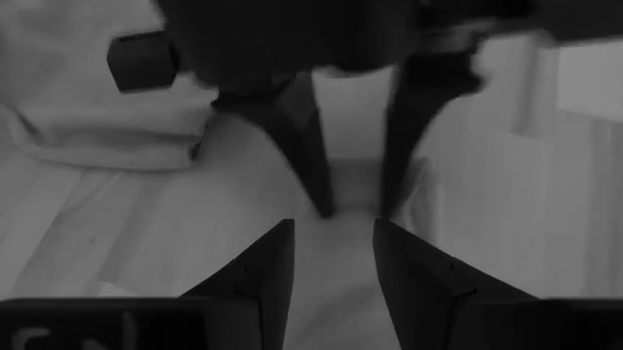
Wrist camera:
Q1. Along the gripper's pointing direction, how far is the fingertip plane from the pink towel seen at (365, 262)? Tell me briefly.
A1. Approx. 0.046 metres.

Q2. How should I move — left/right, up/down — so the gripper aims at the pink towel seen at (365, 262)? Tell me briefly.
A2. 0.019 metres to the right and 0.046 metres down, roughly.

